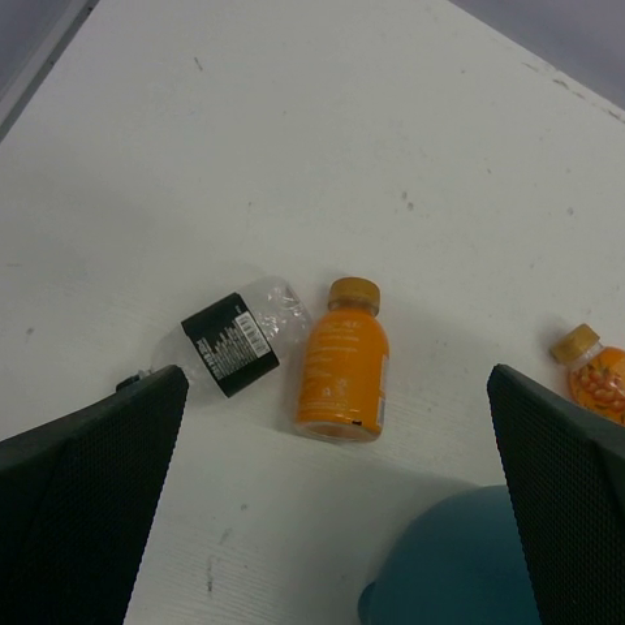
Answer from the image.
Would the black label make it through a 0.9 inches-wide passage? No.
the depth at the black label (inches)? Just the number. 12.9
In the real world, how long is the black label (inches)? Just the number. 2.2
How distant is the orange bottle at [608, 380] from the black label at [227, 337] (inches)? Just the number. 12.3
